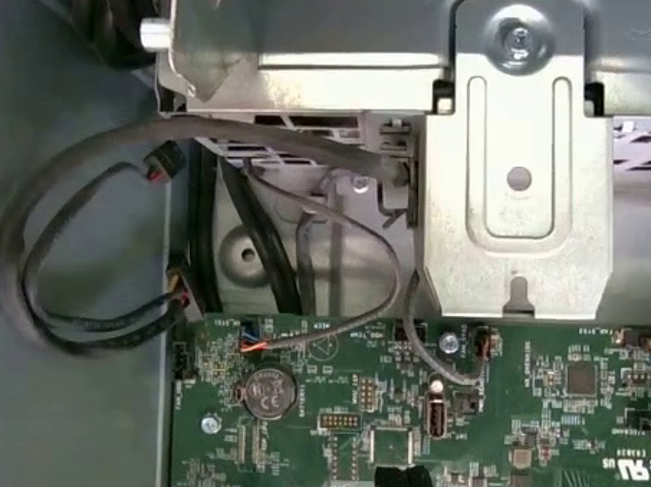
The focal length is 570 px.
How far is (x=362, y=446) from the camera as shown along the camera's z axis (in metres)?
0.225

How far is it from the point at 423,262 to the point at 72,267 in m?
0.095

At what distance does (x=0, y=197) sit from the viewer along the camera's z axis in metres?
0.131

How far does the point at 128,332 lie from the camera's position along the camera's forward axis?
18.3 cm

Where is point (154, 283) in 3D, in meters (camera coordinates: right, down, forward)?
(-0.063, 0.015, 0.213)

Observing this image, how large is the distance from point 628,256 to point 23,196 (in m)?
0.220

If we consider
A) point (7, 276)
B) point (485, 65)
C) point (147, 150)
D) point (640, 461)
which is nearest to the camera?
point (7, 276)

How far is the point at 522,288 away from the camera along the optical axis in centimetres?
14.3

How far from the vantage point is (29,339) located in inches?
5.51

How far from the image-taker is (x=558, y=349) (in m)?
0.220

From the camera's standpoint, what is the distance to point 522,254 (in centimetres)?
14.3

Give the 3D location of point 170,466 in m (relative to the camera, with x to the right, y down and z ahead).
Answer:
(-0.063, 0.091, 0.234)

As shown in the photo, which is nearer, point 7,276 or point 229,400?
point 7,276

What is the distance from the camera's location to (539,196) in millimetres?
143

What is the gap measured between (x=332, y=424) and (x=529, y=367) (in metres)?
0.081

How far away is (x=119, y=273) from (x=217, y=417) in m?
0.077

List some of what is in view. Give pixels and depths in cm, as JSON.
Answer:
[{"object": "coin battery", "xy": [270, 391], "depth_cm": 22.2}]

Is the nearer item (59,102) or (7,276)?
(7,276)
